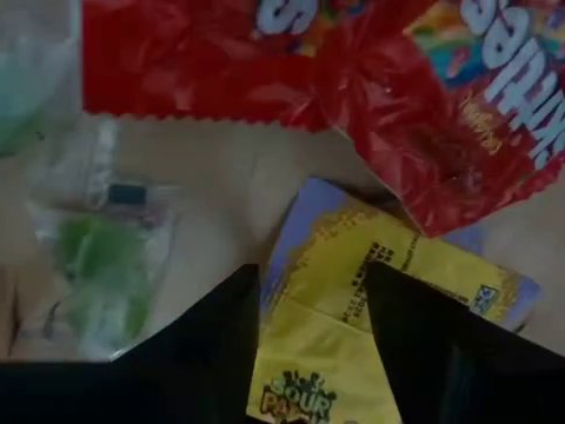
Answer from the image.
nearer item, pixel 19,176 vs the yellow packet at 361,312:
pixel 19,176
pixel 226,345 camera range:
6.7 centimetres
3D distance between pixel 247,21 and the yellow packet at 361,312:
8.3 centimetres
